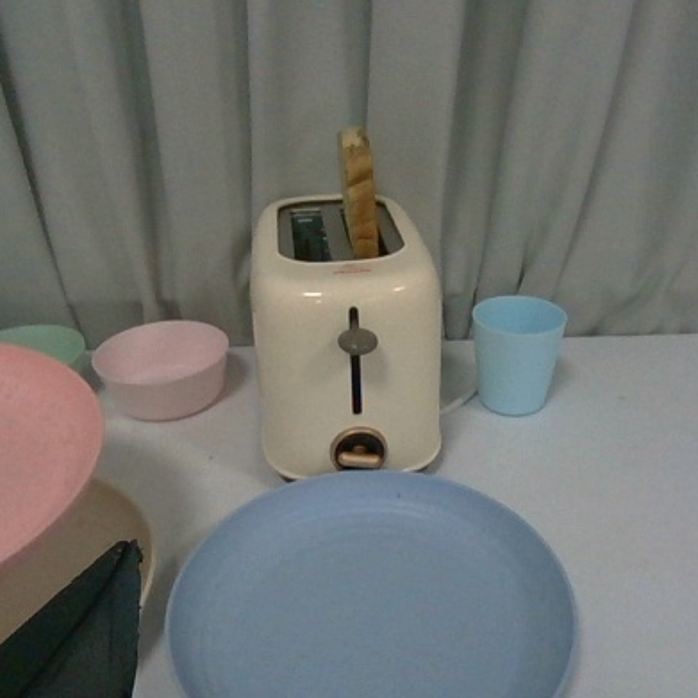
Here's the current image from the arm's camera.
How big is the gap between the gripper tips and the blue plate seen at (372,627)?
Something like 32.8 cm.
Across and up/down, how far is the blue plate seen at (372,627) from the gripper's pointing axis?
It's 0.7 cm to the right and 25.4 cm down in the gripper's frame.
